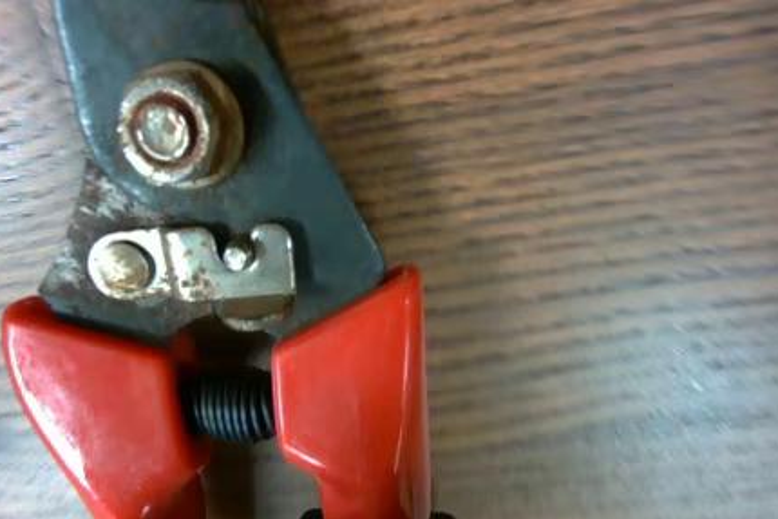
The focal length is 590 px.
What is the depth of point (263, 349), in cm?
8.2
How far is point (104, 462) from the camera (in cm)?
7.3
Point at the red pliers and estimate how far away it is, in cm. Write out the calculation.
Position in the image: (221, 250)
Edges: (24, 407), (418, 286)
Size in the image = sqrt((418 - 24)^2 + (407 - 286)^2) = 412 px
Real size ≈ 5.0 cm
Distance from the camera = focal length * real size / size in the image = 590 * 5.0 / 412 = 7.2 cm
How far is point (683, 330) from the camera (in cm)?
8.6
